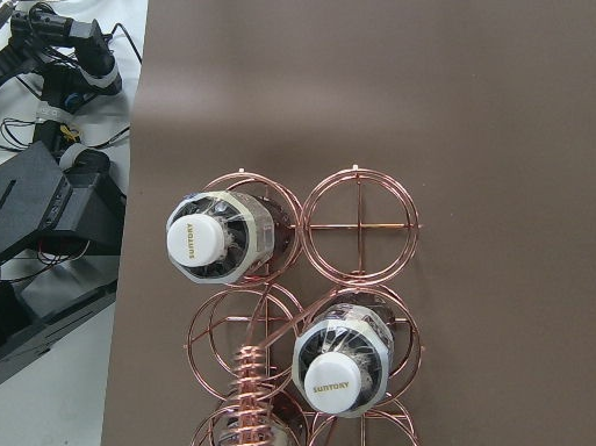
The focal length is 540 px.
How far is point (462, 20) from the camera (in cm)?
50.2
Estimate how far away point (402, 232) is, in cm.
50.3
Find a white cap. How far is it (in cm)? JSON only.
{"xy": [334, 373], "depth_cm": 29.3}
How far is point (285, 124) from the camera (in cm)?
52.0
